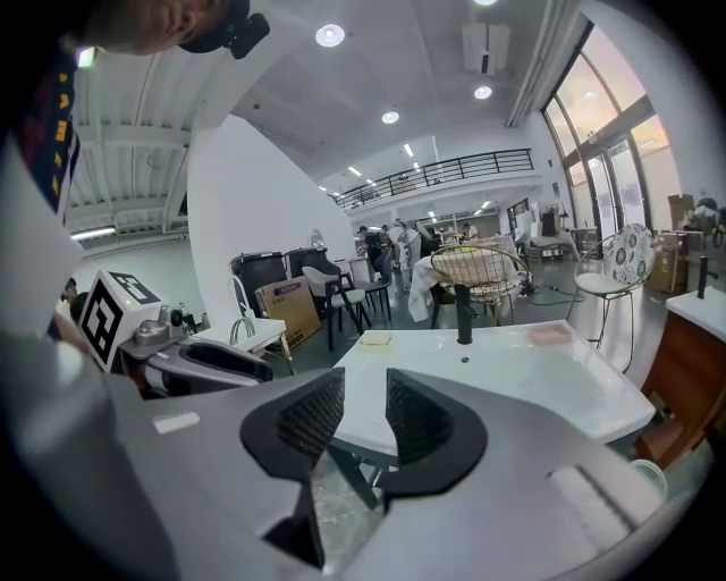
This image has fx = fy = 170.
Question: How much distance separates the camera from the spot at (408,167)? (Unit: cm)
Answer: Around 546 cm.

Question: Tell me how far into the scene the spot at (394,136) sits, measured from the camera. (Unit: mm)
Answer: It's about 4400 mm away.

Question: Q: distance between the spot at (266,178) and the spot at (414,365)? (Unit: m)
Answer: Straight line: 3.29 m.

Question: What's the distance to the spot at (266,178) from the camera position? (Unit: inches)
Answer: 91 in or so.

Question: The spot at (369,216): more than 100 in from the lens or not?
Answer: Yep.

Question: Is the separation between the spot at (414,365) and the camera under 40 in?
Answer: Yep.

